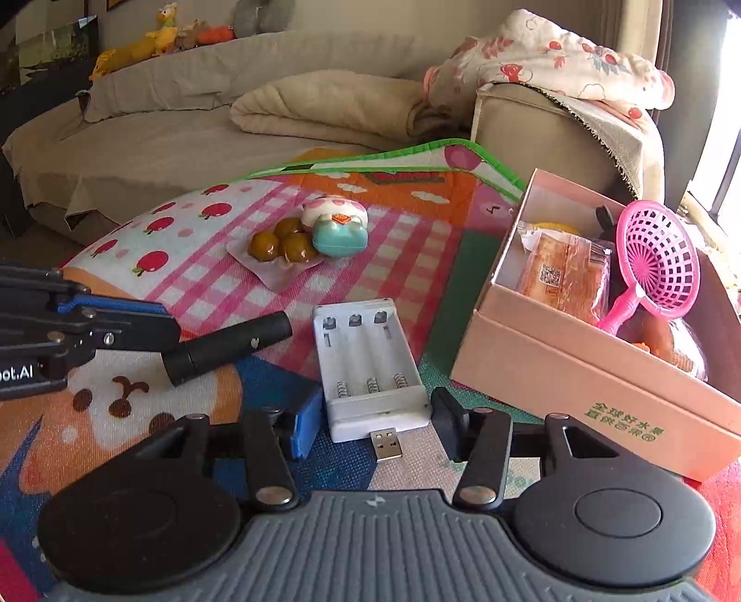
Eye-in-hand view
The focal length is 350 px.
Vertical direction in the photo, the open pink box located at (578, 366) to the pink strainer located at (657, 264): up.
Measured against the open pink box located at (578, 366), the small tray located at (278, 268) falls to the left in the image.
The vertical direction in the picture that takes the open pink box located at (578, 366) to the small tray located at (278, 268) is up.
